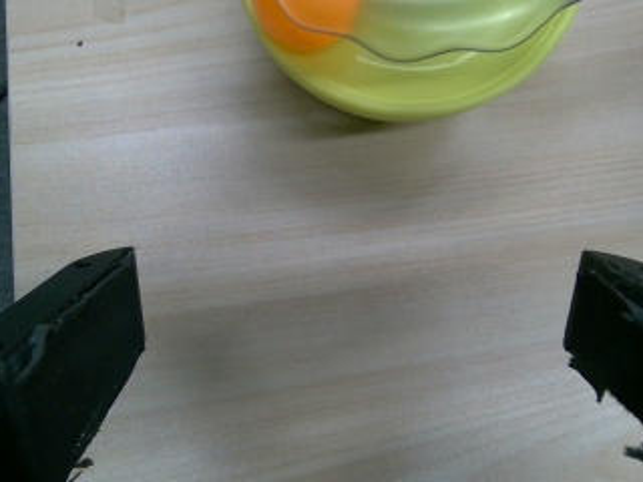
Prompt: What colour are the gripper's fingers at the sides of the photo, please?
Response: The gripper's fingers are black.

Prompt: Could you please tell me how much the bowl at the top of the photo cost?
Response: I'm sorry, but I can't tell from the photo how much the bowl cost.

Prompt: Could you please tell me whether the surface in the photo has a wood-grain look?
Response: Yes, the surface has a light wood-grain look.

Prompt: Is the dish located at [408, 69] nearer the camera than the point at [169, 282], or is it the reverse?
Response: The dish located at [408, 69], it seems.

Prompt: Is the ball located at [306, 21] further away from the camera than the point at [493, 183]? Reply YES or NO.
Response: NO.

